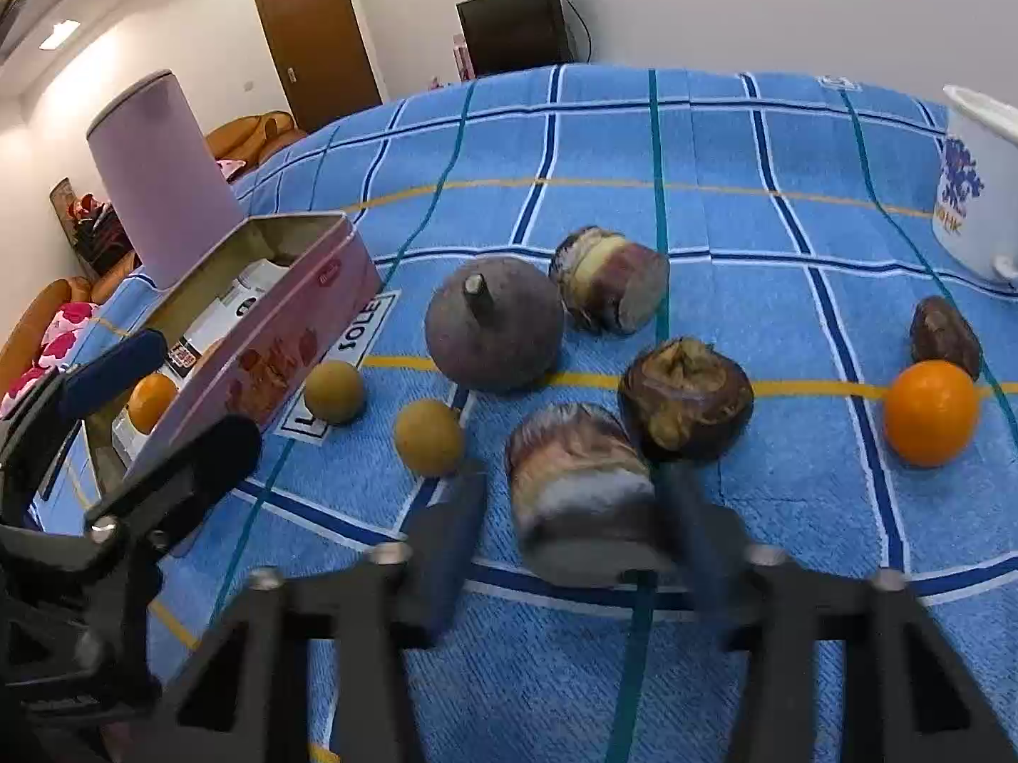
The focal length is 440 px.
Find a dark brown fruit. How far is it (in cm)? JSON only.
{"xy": [684, 397], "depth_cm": 12.3}
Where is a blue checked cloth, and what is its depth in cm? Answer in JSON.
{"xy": [791, 272], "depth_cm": 18.8}
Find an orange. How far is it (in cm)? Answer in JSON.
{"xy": [934, 400], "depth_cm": 10.3}
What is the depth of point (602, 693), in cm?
8.8
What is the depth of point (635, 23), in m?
1.20
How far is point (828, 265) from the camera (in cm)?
18.8
